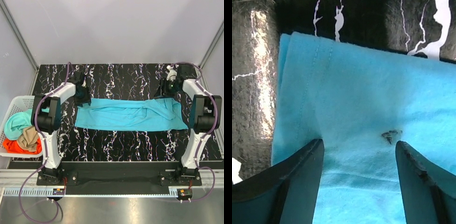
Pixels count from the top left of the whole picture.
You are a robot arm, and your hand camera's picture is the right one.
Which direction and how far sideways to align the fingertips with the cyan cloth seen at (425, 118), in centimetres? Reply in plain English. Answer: Just about 4 cm to the right.
